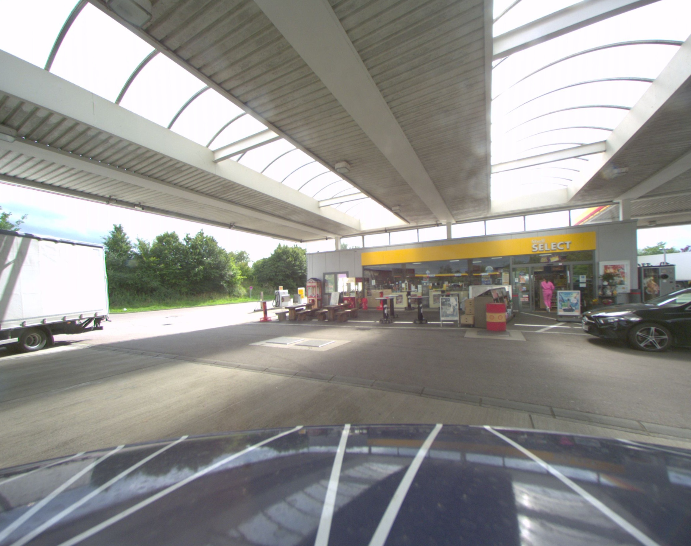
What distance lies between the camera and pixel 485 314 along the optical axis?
30.3ft

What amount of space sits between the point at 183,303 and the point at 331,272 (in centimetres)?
1879

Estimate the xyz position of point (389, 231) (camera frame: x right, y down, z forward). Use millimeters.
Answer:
(2719, -2549, 17131)

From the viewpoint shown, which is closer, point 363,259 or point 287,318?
point 287,318

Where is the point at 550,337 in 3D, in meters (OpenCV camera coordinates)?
(6.26, 1.98, 8.12)

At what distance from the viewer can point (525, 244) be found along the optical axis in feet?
43.4

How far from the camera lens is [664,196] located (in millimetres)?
11295

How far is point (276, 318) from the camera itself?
1626 cm

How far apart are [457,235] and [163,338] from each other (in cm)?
1506

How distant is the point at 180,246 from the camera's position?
30.1 meters

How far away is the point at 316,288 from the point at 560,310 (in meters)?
12.9

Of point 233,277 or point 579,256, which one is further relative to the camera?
point 233,277

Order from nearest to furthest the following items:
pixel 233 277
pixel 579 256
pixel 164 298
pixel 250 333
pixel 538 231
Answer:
pixel 250 333 → pixel 538 231 → pixel 579 256 → pixel 164 298 → pixel 233 277

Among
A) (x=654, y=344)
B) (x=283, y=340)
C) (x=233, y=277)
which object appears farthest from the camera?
(x=233, y=277)

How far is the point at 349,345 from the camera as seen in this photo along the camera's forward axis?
7999 mm

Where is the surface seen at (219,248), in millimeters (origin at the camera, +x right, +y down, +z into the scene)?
(-15812, -3001, 34298)

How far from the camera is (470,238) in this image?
1448cm

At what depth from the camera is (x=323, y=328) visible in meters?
11.8

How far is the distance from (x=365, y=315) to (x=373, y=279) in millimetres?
4806

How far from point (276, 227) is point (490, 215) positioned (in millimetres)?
11031

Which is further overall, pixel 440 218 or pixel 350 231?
pixel 350 231

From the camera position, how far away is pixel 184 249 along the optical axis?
31.3 metres

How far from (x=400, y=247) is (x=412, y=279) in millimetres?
9703
